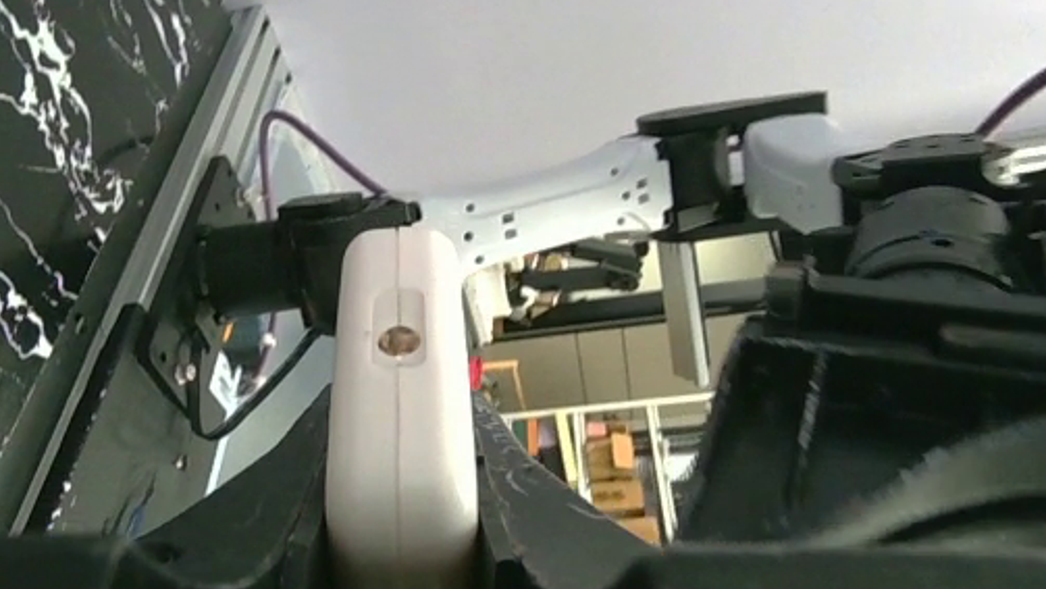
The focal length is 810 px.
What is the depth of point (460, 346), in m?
0.099
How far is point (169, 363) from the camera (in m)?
0.489
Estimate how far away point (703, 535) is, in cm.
18.9
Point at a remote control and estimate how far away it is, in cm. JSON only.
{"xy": [402, 477], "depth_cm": 8.4}
